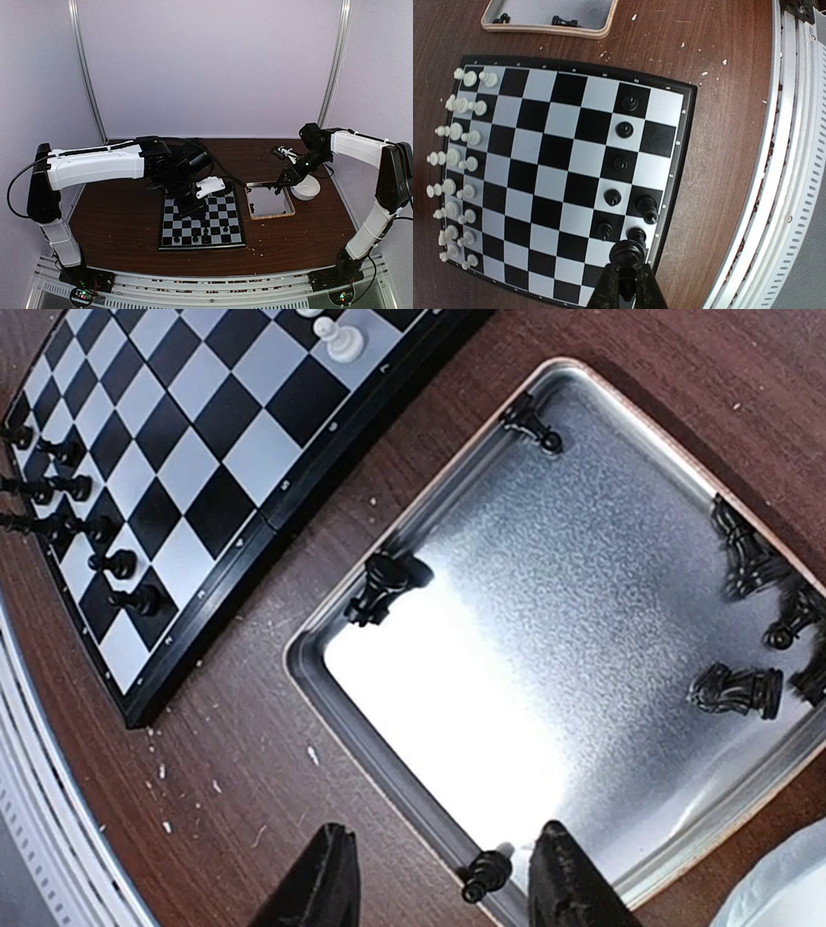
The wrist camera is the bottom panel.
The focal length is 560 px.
> Sighting down the gripper, is the metal tray located at (x=621, y=574) within 1 inch of that line?
A: No
B: Yes
A
> gripper pushed 2 inches where it points... still short of the metal tray located at (x=621, y=574)?
A: Yes
B: No
A
